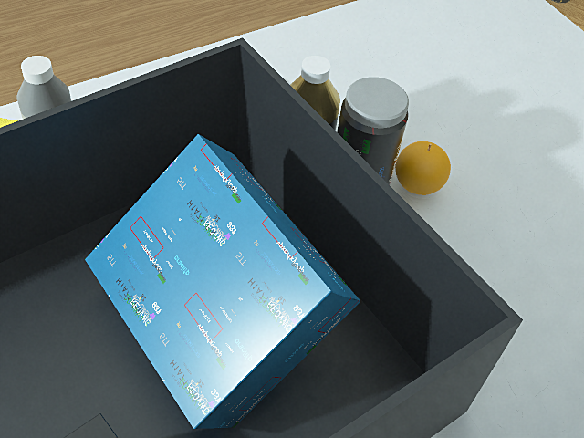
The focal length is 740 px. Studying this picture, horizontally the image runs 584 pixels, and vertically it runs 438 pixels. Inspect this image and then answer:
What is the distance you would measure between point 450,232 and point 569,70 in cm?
36.7

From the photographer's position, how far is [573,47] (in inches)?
42.54

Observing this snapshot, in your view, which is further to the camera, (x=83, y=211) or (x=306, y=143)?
(x=83, y=211)

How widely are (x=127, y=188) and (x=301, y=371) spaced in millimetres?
277

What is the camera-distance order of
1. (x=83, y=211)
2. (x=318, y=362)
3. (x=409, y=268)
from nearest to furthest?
(x=409, y=268), (x=318, y=362), (x=83, y=211)

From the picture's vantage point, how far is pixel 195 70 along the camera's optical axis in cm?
74.9

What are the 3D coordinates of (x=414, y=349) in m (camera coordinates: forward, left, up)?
(0.726, -0.120, -0.127)

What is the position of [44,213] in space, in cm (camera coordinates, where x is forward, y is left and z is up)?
(75.9, 25.3, 0.6)

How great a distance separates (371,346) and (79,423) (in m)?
0.29

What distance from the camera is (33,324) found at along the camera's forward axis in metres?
0.73

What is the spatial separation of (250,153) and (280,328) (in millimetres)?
299

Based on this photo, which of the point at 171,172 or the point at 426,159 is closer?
the point at 171,172

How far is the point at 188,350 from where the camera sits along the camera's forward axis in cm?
64.4

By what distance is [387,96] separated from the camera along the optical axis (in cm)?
76.8

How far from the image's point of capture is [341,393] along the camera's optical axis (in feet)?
2.33

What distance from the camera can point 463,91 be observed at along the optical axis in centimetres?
100.1

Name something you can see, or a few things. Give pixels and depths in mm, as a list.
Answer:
- jar [375, 121]: 750 mm
- box [217, 286]: 645 mm

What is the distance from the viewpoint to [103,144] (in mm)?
743
